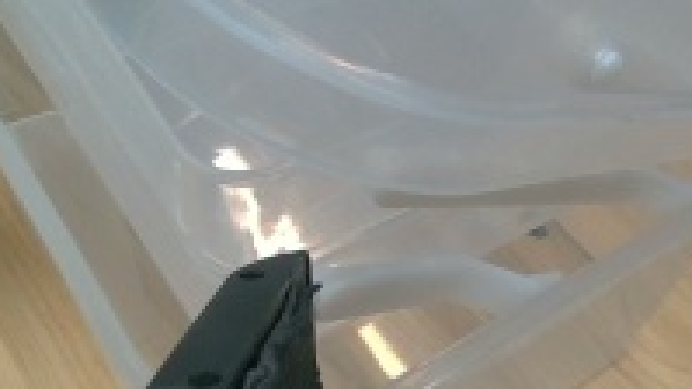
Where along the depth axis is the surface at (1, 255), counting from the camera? 27.6 cm
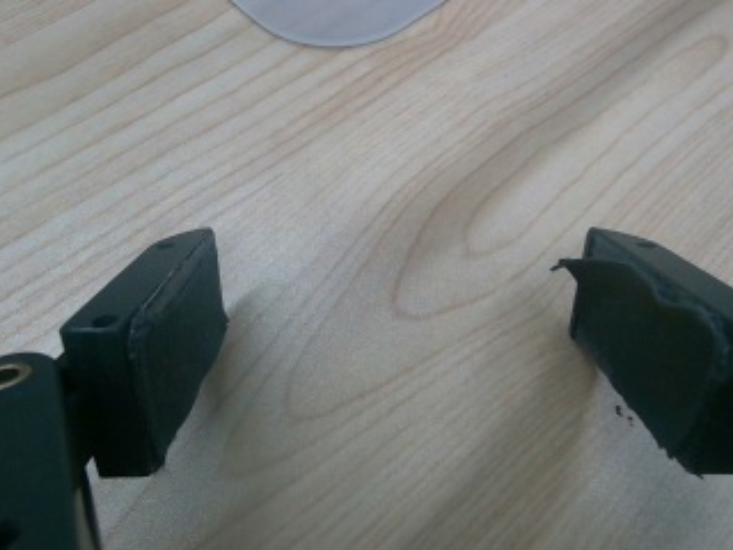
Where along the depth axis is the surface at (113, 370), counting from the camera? 6.3 cm
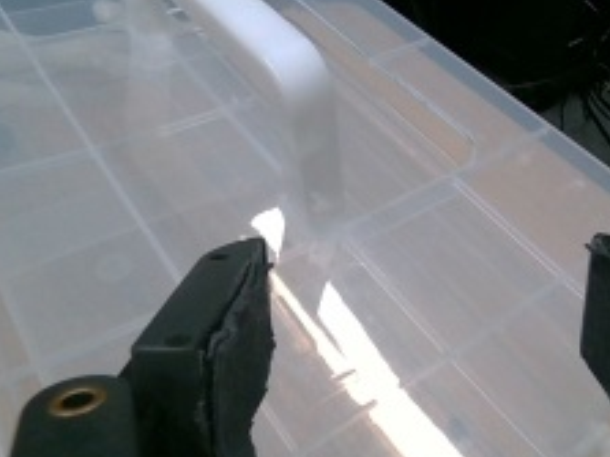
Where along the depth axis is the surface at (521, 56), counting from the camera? 161.4 cm
